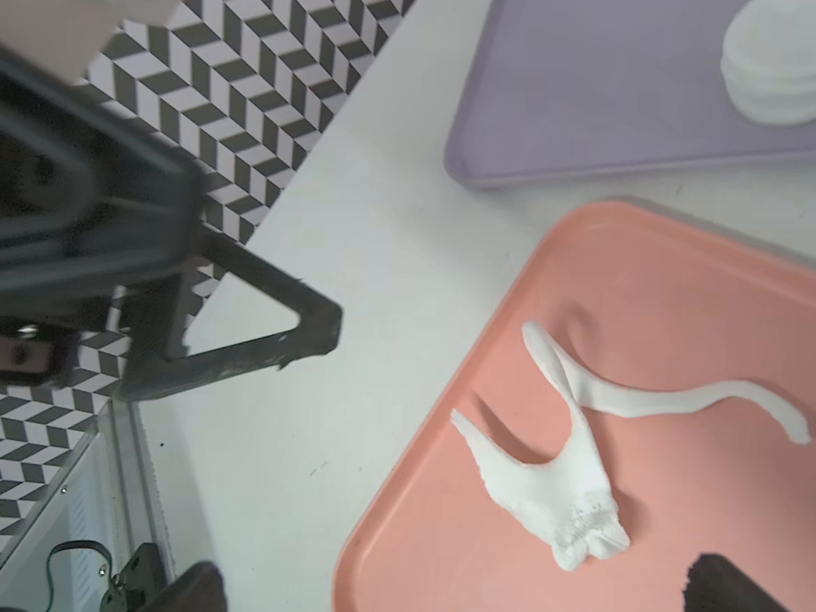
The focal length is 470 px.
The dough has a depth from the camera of 22 centimeters.
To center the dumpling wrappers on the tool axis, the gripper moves 17 centimeters to the right and 9 centimeters up.
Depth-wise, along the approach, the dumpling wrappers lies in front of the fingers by 16 centimeters.
